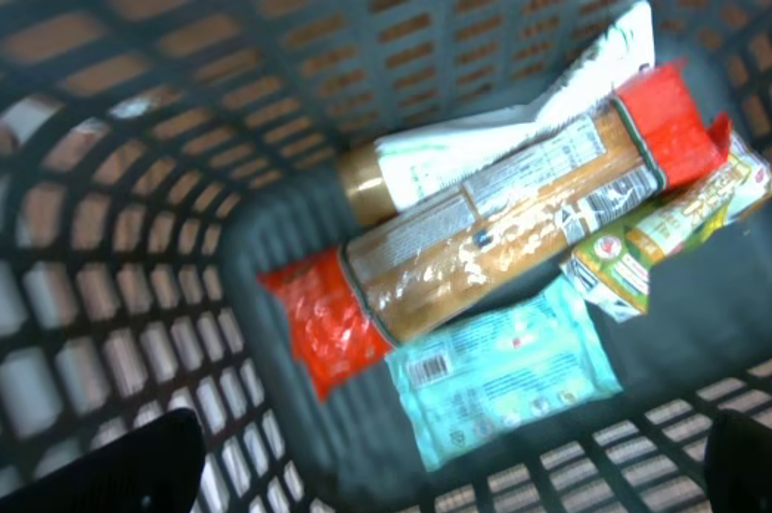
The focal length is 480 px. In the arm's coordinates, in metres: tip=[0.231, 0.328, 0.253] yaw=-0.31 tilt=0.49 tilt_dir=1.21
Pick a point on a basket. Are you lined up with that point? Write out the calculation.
Basket: at (170, 111)
Spot straight below the gripper: (436, 328)
Gap right in the picture ~ -0.108 m
Gap up in the picture ~ 0.098 m
Picture right, in the arm's axes = (cos(yaw), sin(yaw)) = (cos(-0.31), sin(-0.31)) = (0.952, -0.305)
Picture up, in the arm's axes = (-sin(yaw), cos(yaw)) = (0.305, 0.952)
Move = gap right * picture right + gap up * picture up = -0.108 * (0.952, -0.305) + 0.098 * (0.305, 0.952) = (-0.073, 0.126) m
Goal = tip + move = (0.231, 0.328) + (-0.073, 0.126) = (0.158, 0.454) m
Length of the move = sqrt((-0.073)**2 + 0.126**2) = 0.146 m
Lined up (within 0.02 m)? 0.146 >= 0.02, so no
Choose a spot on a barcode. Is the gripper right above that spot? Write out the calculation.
Barcode: at (430, 369)
Spot straight below the gripper: (436, 328)
Gap right in the picture ~ -0.004 m
Gap up in the picture ~ -0.027 m
Picture right, in the arm's axes = (cos(yaw), sin(yaw)) = (cos(-0.31), sin(-0.31)) = (0.952, -0.305)
Picture up, in the arm's axes = (-sin(yaw), cos(yaw)) = (0.305, 0.952)
Move = gap right * picture right + gap up * picture up = -0.004 * (0.952, -0.305) + (-0.027) * (0.305, 0.952) = (-0.012, -0.024) m
Goal = tip + move = (0.231, 0.328) + (-0.012, -0.024) = (0.219, 0.304) m
Length of the move = sqrt((-0.012)**2 + (-0.024)**2) = 0.027 m
Lined up (within 0.02 m)? 0.027 >= 0.02, so no
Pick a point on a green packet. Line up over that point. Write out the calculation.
Green packet: at (508, 367)
Spot straight below the gripper: (436, 328)
Gap right in the picture ~ 0.048 m
Gap up in the picture ~ -0.026 m
Picture right, in the arm's axes = (cos(yaw), sin(yaw)) = (cos(-0.31), sin(-0.31)) = (0.952, -0.305)
Picture up, in the arm's axes = (-sin(yaw), cos(yaw)) = (0.305, 0.952)
Move = gap right * picture right + gap up * picture up = 0.048 * (0.952, -0.305) + (-0.026) * (0.305, 0.952) = (0.038, -0.039) m
Goal = tip + move = (0.231, 0.328) + (0.038, -0.039) = (0.269, 0.289) m
Length of the move = sqrt(0.038**2 + (-0.039)**2) = 0.054 m
Lined up before moving (within 0.02 m)? 0.054 >= 0.02, so no
